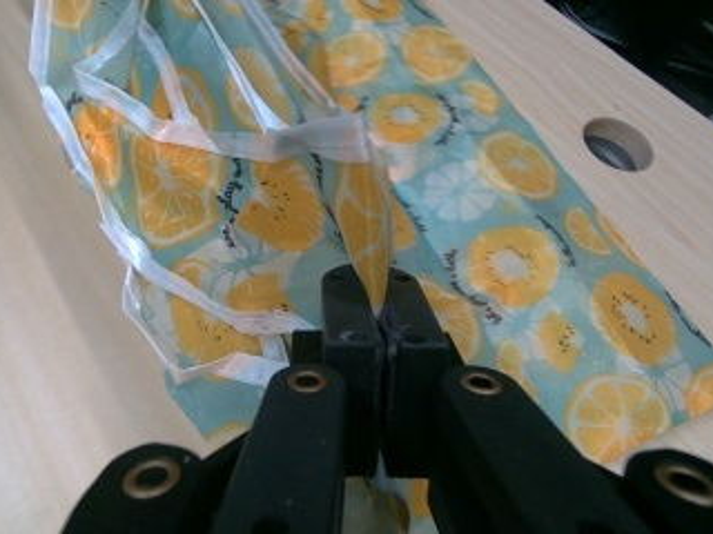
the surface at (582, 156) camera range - 33.7 centimetres
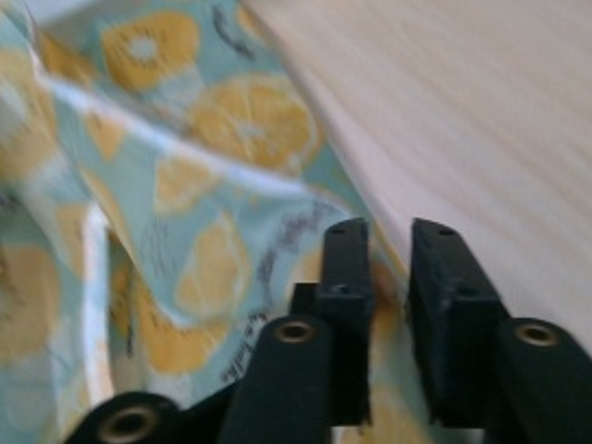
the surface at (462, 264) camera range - 8.2 centimetres
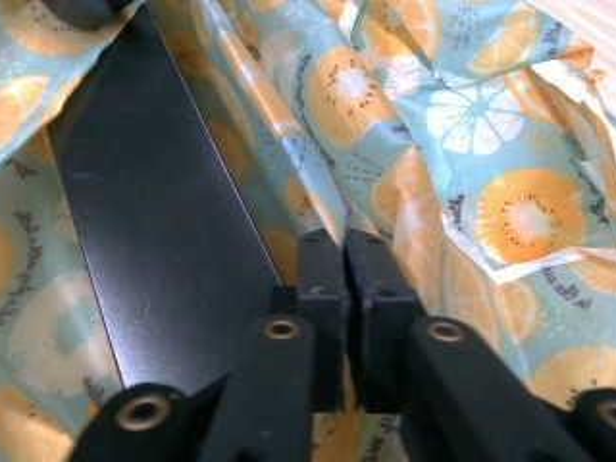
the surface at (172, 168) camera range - 12.8 centimetres
